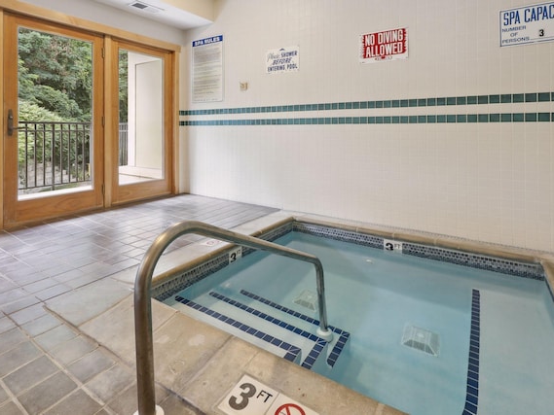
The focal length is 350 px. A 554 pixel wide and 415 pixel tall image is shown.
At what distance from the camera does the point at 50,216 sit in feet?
11.5

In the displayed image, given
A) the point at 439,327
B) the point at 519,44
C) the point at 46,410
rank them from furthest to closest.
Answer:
the point at 519,44, the point at 439,327, the point at 46,410

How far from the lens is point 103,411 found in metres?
1.14

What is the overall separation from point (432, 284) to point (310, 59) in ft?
8.33

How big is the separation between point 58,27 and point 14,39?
1.56 ft

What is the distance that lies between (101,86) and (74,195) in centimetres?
125

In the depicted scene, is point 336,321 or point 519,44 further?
point 519,44

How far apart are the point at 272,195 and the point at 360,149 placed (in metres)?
1.20

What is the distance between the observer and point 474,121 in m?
2.97

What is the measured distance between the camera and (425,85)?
10.3 ft

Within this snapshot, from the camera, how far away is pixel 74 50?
3701 millimetres

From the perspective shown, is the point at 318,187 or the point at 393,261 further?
the point at 318,187

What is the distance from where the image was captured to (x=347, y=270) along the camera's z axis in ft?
9.60

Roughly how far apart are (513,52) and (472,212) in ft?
4.23

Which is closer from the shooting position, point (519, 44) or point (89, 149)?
point (519, 44)

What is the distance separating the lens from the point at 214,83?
14.9 ft

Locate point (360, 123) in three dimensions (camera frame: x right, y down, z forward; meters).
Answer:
(0.83, -0.83, 3.50)

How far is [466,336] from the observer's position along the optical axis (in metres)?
1.98

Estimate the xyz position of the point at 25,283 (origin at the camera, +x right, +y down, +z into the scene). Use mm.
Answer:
(-1476, 446, 2028)

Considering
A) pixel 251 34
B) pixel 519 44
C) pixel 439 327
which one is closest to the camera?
pixel 439 327

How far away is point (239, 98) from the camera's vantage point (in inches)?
170

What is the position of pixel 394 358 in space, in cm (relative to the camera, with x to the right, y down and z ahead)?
(60, 77, 181)

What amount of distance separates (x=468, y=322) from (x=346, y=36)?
9.17 feet
